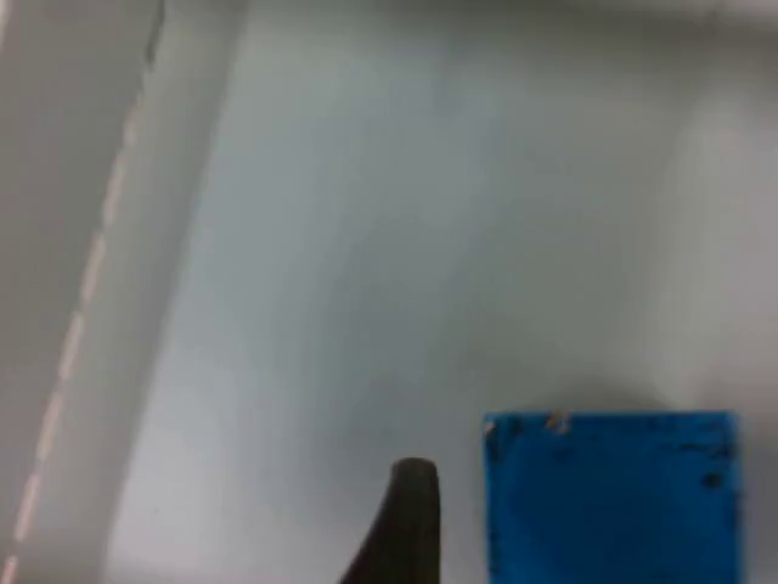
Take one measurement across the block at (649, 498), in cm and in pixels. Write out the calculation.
Physical size: about 5.3 cm
Endpoints: (485, 498), (740, 498)
Size in pixels = 740 - 485 = 255 px
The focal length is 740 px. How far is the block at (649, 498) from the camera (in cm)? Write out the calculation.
Depth = focal length * physical size / size in pixels = 740 * 5.3 / 255 = 15.4 cm
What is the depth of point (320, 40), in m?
0.23
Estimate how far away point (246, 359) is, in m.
0.22
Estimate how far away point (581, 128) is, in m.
0.22
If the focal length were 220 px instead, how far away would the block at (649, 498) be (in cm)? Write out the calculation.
Depth = focal length * physical size / size in pixels = 220 * 5.3 / 255 = 4.6 cm
